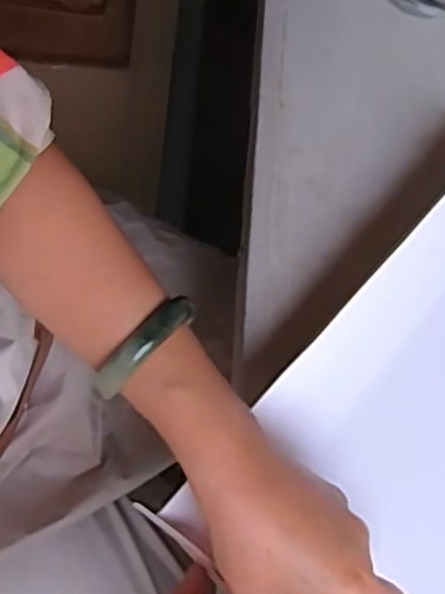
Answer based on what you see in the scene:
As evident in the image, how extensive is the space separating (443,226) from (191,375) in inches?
8.35

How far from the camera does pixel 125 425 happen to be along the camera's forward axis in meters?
0.554

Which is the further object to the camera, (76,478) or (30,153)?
(76,478)

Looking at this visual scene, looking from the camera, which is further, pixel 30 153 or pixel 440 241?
pixel 440 241

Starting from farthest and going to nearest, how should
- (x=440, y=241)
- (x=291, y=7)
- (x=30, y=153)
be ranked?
(x=291, y=7), (x=440, y=241), (x=30, y=153)

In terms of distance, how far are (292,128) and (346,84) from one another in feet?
0.194

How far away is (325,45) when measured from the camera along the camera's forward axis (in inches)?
19.16

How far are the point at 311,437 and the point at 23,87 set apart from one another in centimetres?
28.6

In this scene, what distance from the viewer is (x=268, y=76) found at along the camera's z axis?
0.475 meters

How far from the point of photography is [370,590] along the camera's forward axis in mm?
343

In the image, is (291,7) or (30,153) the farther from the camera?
(291,7)

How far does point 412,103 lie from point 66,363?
34.6 cm

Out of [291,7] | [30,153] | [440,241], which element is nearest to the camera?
[30,153]

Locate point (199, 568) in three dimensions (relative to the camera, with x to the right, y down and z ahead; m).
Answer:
(-0.016, 0.149, 0.394)

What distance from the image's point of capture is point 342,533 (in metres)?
0.347

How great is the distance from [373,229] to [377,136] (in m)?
0.075

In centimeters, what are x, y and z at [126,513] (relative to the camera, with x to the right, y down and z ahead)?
(-8.3, 17.4, 55.8)

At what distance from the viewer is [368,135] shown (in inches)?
18.60

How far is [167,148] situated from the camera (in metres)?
1.553

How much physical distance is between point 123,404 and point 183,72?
44.48 inches

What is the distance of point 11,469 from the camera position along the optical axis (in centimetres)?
51.7

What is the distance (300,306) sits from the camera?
1.439ft

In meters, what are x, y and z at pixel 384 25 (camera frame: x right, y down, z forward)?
(0.136, -0.226, 0.501)
